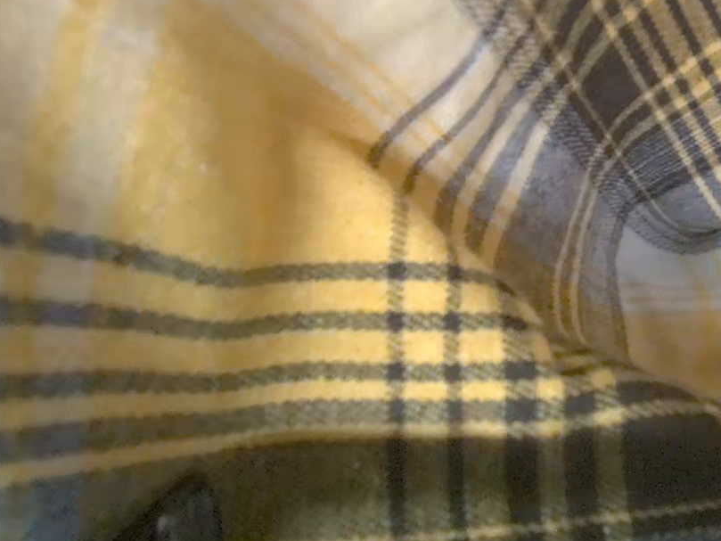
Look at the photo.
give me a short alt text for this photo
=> a close-up of rumpled yellow plaid fabric with dark and pale stripes.
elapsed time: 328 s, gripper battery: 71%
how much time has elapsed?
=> 328 s
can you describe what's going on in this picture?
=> it's a blurry close-up of soft plaid fabric that fills almost the whole view. the cloth is yellow, cream and dark grey, with stripes crossing each other and folds running through it. there's a small dark shape at the bottom edge, towards the left.
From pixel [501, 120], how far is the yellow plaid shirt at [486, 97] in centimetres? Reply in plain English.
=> Approximately 0.8 centimeters.
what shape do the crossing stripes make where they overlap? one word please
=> squares
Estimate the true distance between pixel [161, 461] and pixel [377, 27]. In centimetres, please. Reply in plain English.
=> Straight line: 7.6 centimeters.
